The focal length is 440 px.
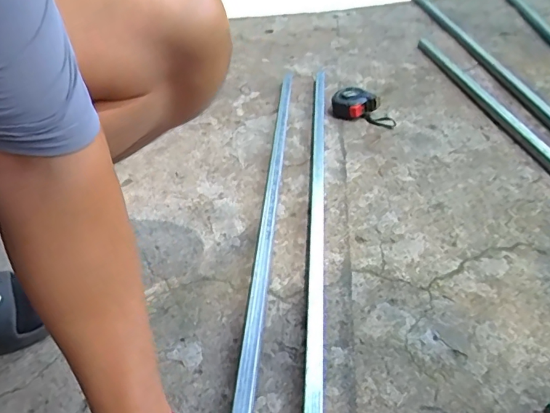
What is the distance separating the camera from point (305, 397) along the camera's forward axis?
467 mm

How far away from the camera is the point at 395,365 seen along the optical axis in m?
0.509

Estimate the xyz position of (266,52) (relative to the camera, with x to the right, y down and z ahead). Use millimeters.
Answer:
(-23, -418, 1194)

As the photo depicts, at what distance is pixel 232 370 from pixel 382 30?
42.78 inches

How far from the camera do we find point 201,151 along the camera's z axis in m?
0.860

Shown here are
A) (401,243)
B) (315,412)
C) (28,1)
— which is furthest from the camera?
(401,243)

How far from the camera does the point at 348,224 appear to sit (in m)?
0.693

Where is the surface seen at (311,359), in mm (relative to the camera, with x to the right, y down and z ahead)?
(41, 173, 499)

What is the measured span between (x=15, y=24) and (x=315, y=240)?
47.3cm

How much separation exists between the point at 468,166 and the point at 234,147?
437mm

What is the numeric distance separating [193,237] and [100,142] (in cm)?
38.4

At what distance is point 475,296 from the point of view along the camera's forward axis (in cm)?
57.1

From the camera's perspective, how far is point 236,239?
26.69 inches

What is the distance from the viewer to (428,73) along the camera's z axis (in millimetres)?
1064

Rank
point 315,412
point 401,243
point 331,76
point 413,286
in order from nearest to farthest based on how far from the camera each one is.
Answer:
point 315,412 < point 413,286 < point 401,243 < point 331,76

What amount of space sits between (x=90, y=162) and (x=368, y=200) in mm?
510

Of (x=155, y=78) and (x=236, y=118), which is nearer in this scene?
(x=155, y=78)

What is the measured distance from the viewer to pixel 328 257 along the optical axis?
640mm

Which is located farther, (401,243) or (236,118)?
(236,118)

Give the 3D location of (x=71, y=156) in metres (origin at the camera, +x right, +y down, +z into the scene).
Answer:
(-0.136, -0.033, 0.294)

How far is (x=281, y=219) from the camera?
0.705 m

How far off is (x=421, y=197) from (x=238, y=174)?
32.1 centimetres

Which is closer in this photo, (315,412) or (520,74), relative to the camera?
(315,412)
